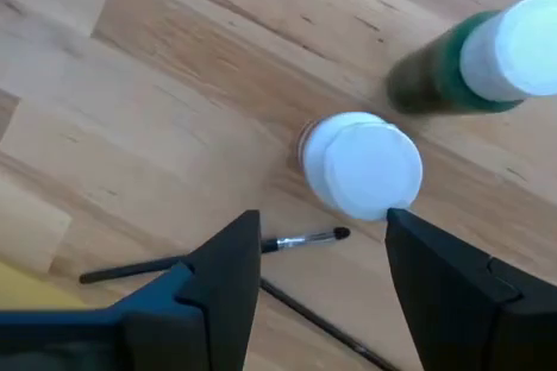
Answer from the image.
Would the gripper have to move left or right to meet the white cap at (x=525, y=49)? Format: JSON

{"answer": "right"}

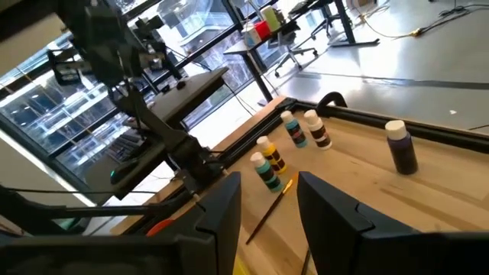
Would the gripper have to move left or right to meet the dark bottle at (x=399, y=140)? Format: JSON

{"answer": "right"}

